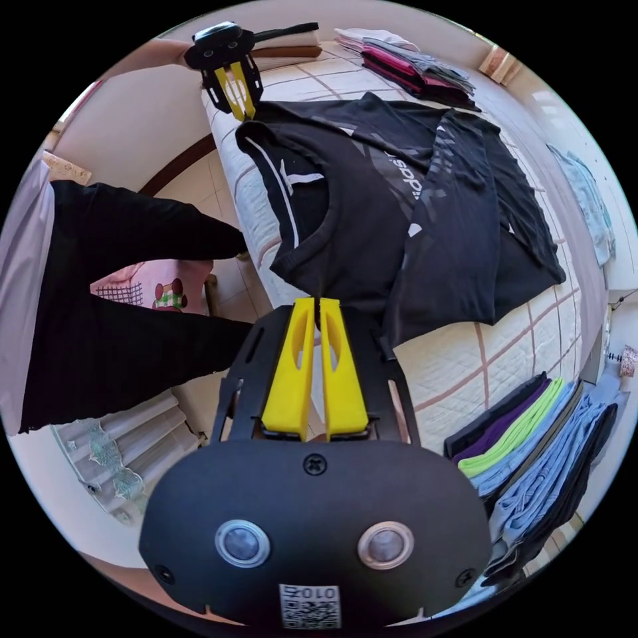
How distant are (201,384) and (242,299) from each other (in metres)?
0.533

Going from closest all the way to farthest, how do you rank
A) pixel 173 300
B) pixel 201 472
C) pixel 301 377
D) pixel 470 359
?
pixel 201 472 → pixel 301 377 → pixel 470 359 → pixel 173 300

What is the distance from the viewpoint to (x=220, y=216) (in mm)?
758

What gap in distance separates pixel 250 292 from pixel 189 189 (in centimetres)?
78.7

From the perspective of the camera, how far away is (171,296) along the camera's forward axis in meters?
0.448

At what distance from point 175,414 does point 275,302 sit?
100.0 centimetres

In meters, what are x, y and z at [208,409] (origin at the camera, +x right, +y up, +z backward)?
(-0.619, -0.469, -0.866)

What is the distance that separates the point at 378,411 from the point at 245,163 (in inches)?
15.54

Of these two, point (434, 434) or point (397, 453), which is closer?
point (397, 453)

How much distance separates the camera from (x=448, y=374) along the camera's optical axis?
24.2 centimetres

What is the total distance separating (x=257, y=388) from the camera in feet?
0.233

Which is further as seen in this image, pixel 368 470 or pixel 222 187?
pixel 222 187

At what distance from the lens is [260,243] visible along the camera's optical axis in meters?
0.260

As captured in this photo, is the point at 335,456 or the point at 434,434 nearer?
the point at 335,456

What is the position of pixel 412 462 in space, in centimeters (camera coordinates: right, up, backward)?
(2.9, -4.3, -4.4)

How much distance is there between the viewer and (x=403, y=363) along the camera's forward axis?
0.800ft

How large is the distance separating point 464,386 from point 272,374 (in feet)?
1.047

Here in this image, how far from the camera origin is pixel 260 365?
80 mm

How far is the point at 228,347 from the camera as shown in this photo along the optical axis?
1.378 feet

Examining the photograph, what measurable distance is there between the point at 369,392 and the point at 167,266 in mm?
650

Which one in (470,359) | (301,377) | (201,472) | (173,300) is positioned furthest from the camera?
(173,300)

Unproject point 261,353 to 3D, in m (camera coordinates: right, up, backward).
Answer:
(-0.028, -0.014, -0.085)

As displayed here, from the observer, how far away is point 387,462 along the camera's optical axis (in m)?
0.045
